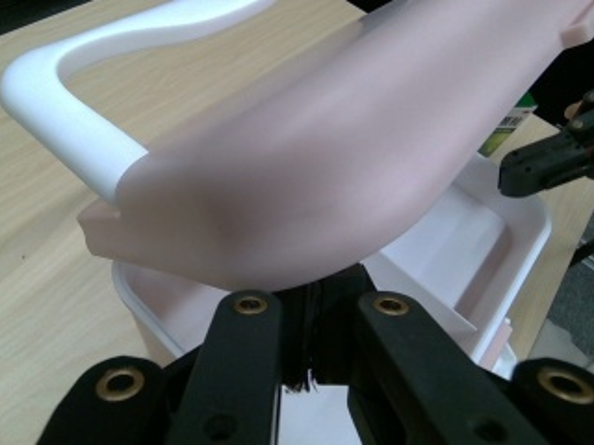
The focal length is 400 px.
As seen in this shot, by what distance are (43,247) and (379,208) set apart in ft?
1.02

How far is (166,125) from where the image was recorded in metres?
0.40

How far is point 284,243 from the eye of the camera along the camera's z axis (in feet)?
0.25

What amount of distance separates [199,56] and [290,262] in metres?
0.45

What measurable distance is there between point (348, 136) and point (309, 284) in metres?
0.03

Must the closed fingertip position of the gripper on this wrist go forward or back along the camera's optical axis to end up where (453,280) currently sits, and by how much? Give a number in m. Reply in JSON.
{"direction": "forward", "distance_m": 0.129}

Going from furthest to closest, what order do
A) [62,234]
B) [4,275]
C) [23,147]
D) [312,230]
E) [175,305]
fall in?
1. [23,147]
2. [62,234]
3. [4,275]
4. [175,305]
5. [312,230]

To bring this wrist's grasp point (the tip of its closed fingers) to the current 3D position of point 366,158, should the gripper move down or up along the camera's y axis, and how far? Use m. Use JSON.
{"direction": "up", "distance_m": 0.018}

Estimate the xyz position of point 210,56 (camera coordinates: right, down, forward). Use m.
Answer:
(-0.102, -0.196, 0.464)

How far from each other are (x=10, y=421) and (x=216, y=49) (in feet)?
1.38

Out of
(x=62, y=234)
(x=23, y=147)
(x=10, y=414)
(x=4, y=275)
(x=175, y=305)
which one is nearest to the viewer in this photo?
(x=175, y=305)

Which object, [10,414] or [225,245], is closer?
[225,245]

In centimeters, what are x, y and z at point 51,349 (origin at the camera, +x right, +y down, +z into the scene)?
(-17.2, 8.9, 26.6)

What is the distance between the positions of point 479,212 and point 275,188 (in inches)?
9.36

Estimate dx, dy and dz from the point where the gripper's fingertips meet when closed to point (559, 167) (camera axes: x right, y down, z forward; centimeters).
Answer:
(13.9, -3.6, 11.4)

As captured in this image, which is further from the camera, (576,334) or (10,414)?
(576,334)

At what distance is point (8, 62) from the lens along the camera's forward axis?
1.290 ft

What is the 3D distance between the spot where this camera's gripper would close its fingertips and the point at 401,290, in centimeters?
12.5

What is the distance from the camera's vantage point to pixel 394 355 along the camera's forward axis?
63 mm

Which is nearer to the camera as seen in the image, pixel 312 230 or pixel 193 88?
pixel 312 230

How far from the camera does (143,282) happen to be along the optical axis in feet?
0.62

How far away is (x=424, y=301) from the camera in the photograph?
21.7 cm

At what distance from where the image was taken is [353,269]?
0.09m

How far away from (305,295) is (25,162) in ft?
1.17

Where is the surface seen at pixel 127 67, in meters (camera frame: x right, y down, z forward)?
(-0.187, -0.171, 0.426)

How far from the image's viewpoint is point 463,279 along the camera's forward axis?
24.5cm

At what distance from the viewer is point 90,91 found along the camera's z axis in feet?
1.30
